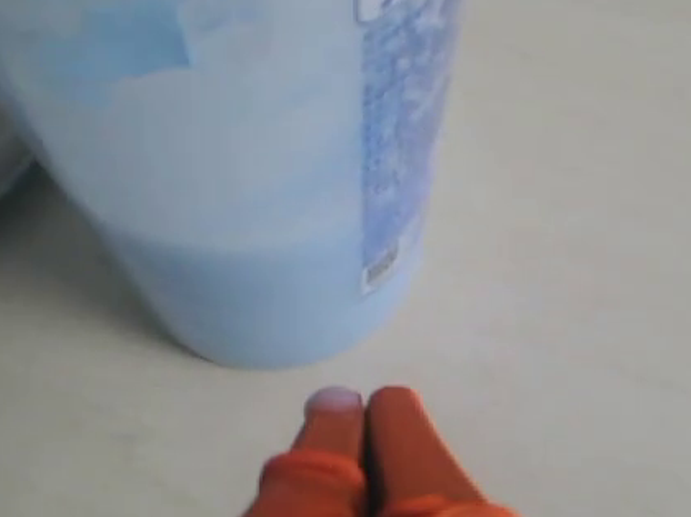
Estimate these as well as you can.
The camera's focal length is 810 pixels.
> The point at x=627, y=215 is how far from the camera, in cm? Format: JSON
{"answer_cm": 24.8}
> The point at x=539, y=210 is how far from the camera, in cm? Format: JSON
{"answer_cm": 25.0}
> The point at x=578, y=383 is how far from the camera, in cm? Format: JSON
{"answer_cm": 22.8}
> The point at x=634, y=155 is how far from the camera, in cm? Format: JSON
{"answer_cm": 25.7}
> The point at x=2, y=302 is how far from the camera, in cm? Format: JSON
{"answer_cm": 24.3}
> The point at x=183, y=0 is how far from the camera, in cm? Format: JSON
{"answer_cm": 9.1}
